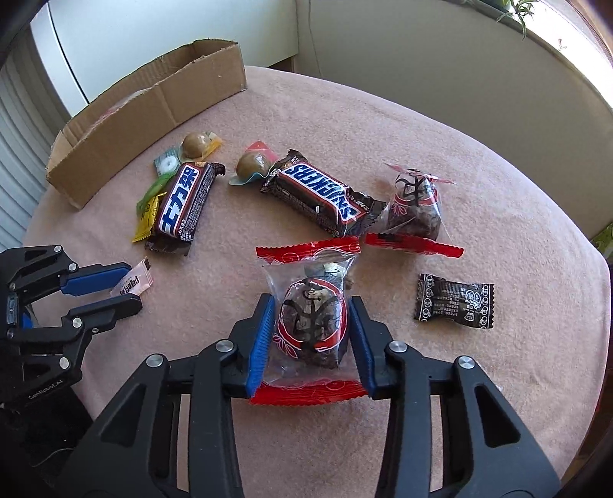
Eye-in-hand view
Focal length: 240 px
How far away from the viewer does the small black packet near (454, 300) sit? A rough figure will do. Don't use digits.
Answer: One hundred eleven millimetres
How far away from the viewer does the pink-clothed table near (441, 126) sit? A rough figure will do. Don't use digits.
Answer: One hundred ninety-six millimetres
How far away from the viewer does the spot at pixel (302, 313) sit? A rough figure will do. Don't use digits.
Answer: Ninety-six millimetres
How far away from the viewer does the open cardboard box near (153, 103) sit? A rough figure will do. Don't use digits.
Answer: One hundred sixty-five millimetres
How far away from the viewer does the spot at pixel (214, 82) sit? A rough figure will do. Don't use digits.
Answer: Two hundred millimetres
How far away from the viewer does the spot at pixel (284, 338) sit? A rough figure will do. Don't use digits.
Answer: Ninety-five millimetres
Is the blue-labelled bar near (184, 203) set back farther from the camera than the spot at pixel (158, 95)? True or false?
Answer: False
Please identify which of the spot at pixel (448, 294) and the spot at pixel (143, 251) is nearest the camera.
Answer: The spot at pixel (448, 294)
